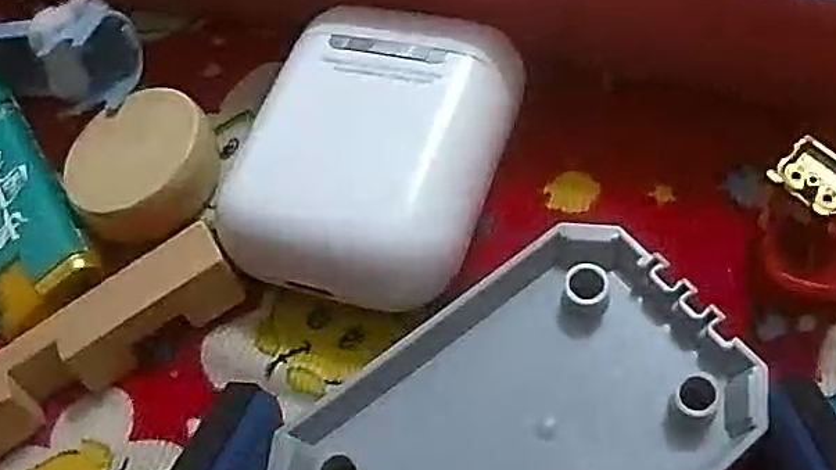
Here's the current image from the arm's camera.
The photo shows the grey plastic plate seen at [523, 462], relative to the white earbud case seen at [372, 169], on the right.
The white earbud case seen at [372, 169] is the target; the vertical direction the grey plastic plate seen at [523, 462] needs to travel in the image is up.
